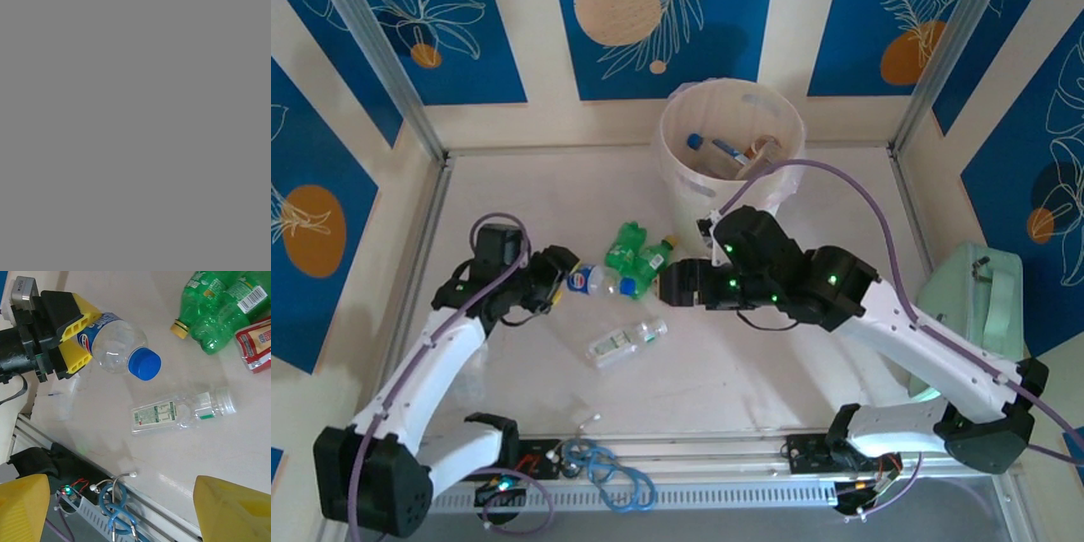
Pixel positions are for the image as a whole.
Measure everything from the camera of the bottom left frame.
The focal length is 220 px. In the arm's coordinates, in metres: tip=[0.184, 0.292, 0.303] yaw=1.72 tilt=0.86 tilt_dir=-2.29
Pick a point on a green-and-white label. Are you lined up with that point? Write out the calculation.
Green-and-white label: pixel (158, 415)
Spot straight below the gripper: (240, 454)
Offset right in the image ≈ -0.100 m
Offset up in the image ≈ 0.059 m
Image right, in the arm's axes = (cos(yaw), sin(yaw)) = (cos(1.72), sin(1.72)) = (-0.149, 0.989)
Image up, in the arm's axes = (-sin(yaw), cos(yaw)) = (-0.989, -0.149)
Move = offset right × image right + offset up × image up = -0.100 × (-0.149, 0.989) + 0.059 × (-0.989, -0.149) = (-0.043, -0.108) m
New position = tip + move = (0.184, 0.292) + (-0.043, -0.108) = (0.141, 0.184) m
Distance to move = √((-0.043)² + (-0.108)²) = 0.116 m
Lined up (within 0.02 m)? 0.116 ≥ 0.02, so no
